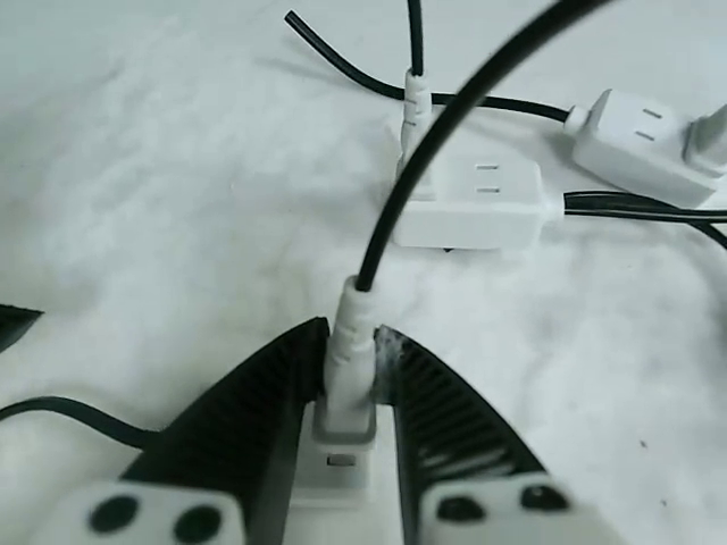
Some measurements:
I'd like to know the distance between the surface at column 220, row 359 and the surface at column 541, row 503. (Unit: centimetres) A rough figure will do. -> Around 11 cm.
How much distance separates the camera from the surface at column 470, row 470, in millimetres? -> Around 84 mm.
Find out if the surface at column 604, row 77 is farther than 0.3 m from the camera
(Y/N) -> N.
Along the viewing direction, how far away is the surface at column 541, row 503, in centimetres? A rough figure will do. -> Around 7 cm.
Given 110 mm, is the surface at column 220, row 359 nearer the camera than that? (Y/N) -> N.
